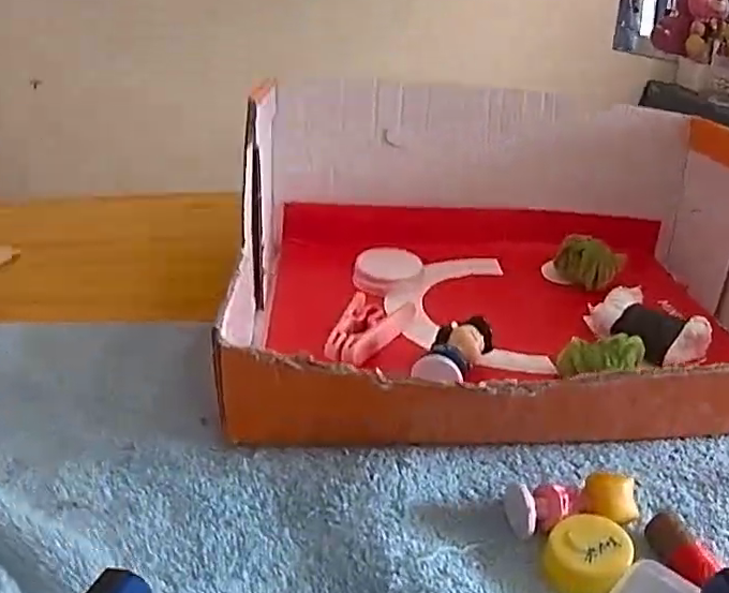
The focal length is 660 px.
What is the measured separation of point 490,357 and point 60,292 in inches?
10.14

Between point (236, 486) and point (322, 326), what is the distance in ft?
0.379

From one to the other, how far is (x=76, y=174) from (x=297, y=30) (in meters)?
0.558

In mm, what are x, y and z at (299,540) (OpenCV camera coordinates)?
(-22, 80, 206)

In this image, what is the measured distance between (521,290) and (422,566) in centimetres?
21.9

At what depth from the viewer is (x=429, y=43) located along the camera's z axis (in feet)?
4.147

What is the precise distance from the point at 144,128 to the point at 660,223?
3.741ft

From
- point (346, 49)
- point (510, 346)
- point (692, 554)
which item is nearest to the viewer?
point (692, 554)

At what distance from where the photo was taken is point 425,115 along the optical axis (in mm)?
397

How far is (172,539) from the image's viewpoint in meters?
0.202

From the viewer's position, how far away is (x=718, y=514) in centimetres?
21.6

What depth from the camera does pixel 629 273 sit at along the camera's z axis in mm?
403

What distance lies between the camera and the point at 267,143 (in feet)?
1.162

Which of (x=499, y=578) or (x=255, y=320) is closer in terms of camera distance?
(x=499, y=578)

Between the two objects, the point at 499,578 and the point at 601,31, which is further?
the point at 601,31

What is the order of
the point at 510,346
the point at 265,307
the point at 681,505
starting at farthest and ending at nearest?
the point at 265,307
the point at 510,346
the point at 681,505

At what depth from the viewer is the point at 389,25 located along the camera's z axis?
1.242 meters

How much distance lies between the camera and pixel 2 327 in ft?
1.071

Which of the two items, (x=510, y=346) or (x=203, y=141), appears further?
(x=203, y=141)

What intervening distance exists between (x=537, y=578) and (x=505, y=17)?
49.84 inches

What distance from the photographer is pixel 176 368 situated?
0.969 ft

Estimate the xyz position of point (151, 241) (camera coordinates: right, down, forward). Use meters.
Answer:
(-0.149, -0.041, 0.443)

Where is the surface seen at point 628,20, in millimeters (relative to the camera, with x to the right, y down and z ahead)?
(550, -615, 1256)
